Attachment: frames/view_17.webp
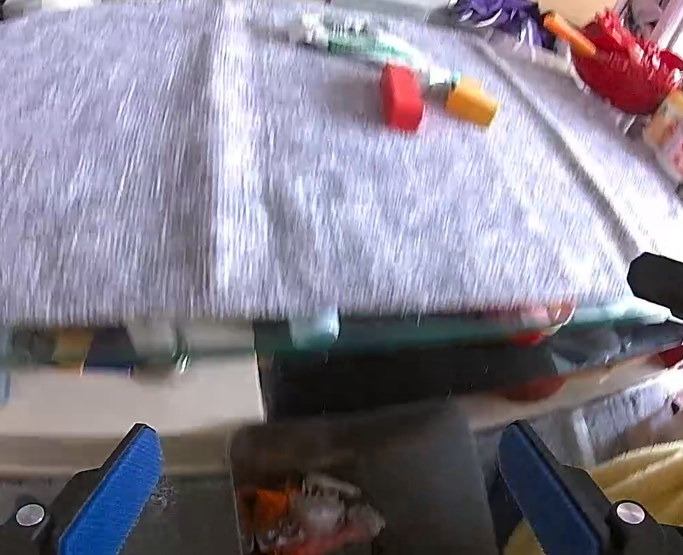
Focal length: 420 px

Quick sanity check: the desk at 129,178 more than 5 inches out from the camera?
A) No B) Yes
B
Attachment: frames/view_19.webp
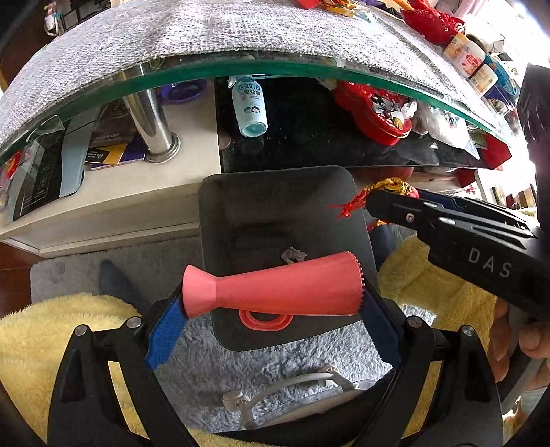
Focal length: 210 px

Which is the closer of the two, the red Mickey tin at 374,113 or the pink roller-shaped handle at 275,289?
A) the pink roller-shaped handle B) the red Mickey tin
A
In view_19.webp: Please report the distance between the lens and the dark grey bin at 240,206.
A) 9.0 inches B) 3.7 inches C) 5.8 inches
A
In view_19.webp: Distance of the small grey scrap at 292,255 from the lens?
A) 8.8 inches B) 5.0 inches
A
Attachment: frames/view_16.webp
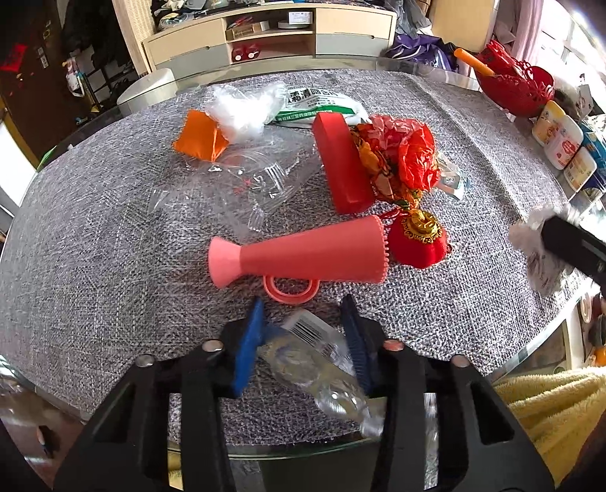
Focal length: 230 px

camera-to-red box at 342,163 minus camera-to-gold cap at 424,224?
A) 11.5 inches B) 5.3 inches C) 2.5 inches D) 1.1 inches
D
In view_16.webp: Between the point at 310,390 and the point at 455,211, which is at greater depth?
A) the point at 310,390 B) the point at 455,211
B
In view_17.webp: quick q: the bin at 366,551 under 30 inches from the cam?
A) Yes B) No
A
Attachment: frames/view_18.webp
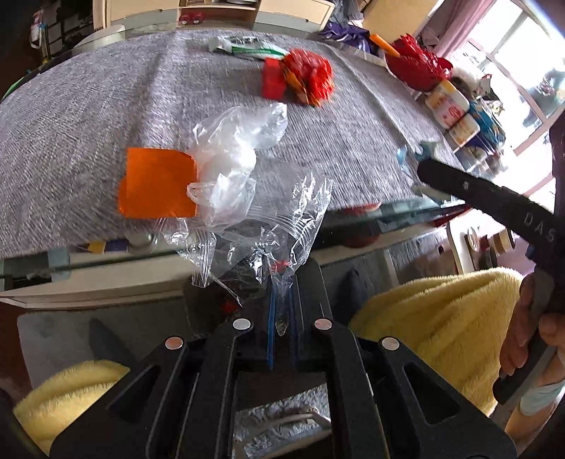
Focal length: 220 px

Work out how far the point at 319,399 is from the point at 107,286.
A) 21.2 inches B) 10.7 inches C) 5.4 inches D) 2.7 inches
A
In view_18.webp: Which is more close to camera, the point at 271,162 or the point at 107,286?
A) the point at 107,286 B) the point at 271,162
B
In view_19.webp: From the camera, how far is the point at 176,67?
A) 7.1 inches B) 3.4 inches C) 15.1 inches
B
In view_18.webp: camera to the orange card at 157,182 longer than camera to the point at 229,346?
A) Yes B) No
A
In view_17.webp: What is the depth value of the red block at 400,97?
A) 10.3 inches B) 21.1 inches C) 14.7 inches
A
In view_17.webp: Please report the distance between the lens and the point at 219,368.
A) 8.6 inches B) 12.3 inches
B
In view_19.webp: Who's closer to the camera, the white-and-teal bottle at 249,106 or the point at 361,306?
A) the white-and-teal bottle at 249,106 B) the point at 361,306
B
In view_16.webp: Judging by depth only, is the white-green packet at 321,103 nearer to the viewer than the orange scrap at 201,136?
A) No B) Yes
A
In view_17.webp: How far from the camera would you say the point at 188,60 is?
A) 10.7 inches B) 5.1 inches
A
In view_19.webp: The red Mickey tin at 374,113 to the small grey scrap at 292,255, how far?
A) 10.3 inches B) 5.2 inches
A
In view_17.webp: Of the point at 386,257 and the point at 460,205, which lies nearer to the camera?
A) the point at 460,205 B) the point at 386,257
B
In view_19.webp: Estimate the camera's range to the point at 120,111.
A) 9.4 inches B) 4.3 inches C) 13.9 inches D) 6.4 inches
A
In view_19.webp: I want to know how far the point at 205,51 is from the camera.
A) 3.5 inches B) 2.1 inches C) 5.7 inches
A
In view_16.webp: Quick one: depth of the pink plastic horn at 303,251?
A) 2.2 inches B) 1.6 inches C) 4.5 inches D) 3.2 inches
C
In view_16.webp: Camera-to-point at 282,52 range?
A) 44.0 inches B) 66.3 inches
A
